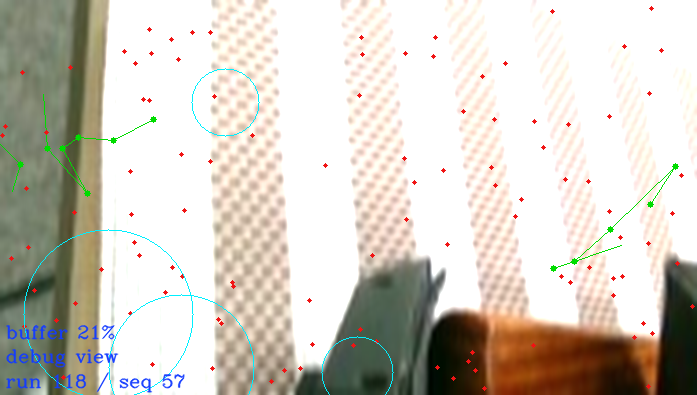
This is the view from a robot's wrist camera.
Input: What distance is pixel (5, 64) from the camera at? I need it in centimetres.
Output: 86.6 cm
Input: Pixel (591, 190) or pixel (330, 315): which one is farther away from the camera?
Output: Pixel (591, 190)
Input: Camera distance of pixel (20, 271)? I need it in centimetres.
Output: 78.9 cm
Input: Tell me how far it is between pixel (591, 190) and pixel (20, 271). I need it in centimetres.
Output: 72.2 cm
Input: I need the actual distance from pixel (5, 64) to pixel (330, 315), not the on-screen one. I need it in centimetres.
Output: 82.7 cm
